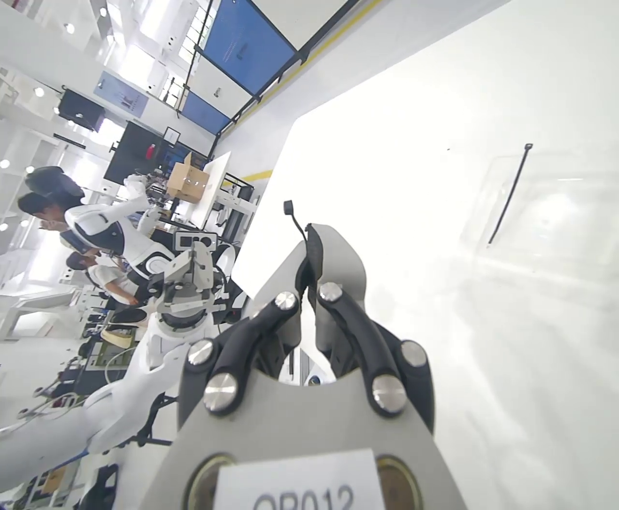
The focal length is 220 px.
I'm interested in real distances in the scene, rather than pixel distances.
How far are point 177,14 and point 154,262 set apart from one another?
14.689 feet

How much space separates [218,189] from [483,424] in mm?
1686

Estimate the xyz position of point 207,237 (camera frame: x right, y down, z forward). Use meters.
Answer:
(-0.195, -0.004, 0.363)

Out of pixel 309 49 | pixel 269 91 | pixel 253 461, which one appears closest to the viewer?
pixel 253 461

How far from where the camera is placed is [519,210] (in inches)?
8.72

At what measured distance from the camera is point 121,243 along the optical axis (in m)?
1.32

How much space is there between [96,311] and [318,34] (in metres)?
5.73

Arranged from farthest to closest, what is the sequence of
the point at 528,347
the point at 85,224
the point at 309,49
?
the point at 309,49
the point at 85,224
the point at 528,347

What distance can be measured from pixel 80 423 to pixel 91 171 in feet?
16.17

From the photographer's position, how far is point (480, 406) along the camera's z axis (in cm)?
19.3

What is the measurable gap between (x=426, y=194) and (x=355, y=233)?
13.0 cm

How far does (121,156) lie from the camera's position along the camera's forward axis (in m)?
3.06

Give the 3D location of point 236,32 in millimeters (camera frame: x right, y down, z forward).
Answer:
(-951, -2312, 2391)

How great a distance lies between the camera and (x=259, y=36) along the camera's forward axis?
2.40 metres

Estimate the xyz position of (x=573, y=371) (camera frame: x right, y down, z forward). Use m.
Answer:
(0.190, 0.100, 0.162)

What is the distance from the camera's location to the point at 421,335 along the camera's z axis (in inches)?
9.84

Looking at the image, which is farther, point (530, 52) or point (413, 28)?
point (413, 28)

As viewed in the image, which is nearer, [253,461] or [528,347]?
[253,461]

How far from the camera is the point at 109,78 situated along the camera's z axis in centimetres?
329.9

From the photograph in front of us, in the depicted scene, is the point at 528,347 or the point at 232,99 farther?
the point at 232,99

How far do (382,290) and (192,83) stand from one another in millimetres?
4445

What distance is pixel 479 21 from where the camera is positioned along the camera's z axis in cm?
32.9

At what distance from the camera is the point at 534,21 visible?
0.878ft
